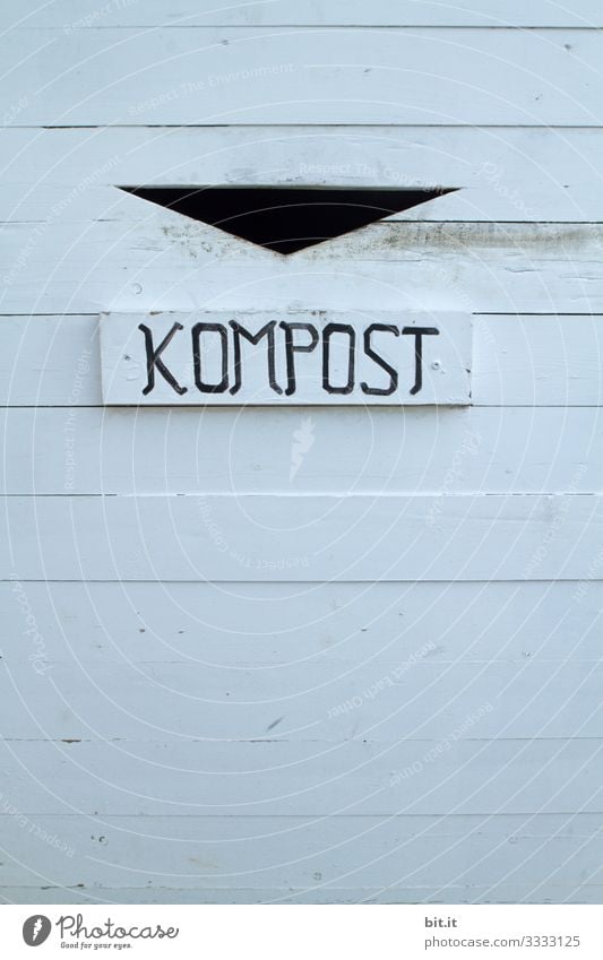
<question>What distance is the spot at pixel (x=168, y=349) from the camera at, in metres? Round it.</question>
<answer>1.3</answer>
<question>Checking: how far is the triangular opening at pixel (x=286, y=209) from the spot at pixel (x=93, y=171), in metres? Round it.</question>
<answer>0.2</answer>
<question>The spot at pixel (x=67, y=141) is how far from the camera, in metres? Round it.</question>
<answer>1.3</answer>
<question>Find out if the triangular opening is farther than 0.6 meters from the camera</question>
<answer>yep</answer>
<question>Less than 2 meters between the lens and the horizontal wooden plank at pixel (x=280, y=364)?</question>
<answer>yep</answer>
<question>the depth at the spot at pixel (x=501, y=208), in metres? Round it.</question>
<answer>1.3</answer>
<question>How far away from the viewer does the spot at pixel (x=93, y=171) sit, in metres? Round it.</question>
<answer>1.3</answer>
